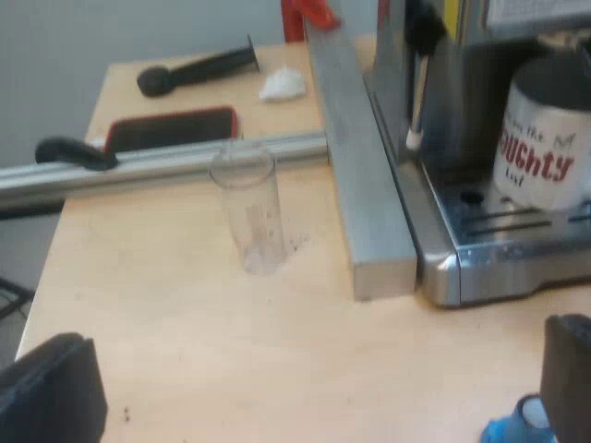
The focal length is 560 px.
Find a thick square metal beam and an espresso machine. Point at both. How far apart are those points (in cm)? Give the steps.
Thick square metal beam: pixel (356, 166), depth ≈ 51.1 cm
Espresso machine: pixel (443, 185), depth ≈ 47.4 cm
Difference in the image plane ≈ 7.3 cm
Depth difference = 51.1 − 47.4 = 3.7 cm
Straight-line distance = √(difference in the image plane² + depth difference²) = √(7.3² + 3.7²) = 8.2 cm
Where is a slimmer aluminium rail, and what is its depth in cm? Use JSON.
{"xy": [166, 162], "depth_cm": 57.7}
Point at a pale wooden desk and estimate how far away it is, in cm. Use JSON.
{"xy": [186, 314], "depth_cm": 47.3}
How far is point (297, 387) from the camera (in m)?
0.42
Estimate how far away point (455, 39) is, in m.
0.31
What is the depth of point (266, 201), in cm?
43.0
